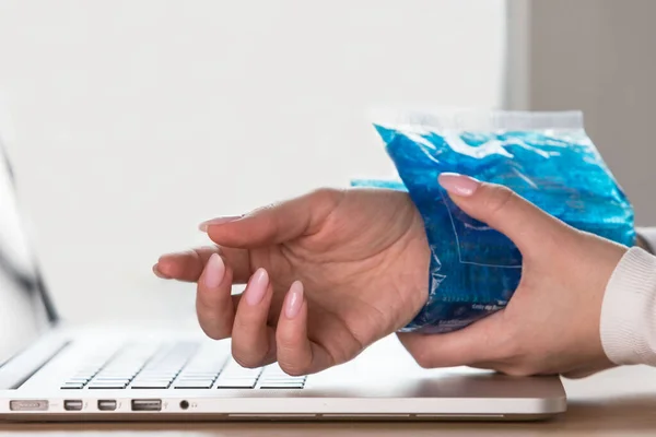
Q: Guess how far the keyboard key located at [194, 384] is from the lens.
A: Around 66.1 centimetres.
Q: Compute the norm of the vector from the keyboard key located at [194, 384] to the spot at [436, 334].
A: Just about 12.3 centimetres.
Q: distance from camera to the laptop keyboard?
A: About 69.3 centimetres from the camera.
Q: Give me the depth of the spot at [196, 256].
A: The spot at [196, 256] sits about 65.5 centimetres away.
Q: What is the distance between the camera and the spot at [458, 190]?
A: Maybe 66.2 centimetres.
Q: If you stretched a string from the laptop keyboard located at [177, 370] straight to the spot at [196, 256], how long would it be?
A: ~6.7 centimetres
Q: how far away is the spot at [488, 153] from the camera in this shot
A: Its depth is about 72.5 centimetres.
